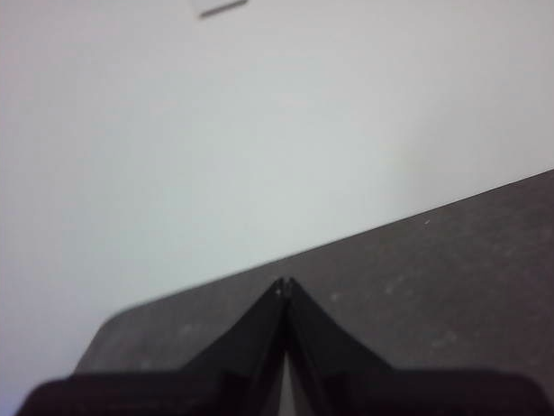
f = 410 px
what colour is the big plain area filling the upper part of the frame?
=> It's white, with a slight bluish-grey tint.
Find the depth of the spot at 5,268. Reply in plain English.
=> 78.0 cm, roughly.
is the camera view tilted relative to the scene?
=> Yes, the long edge between the light and dark areas runs at a slant.
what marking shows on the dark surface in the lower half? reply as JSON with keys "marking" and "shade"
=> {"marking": "faint blotches", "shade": "lighter grey"}
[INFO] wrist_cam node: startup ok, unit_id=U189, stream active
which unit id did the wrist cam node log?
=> U189
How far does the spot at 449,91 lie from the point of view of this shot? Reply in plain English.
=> Somewhere near 75.9 cm.
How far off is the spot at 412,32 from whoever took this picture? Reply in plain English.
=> Looks like 72.5 cm.
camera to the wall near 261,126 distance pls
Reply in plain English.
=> Around 75.0 cm.
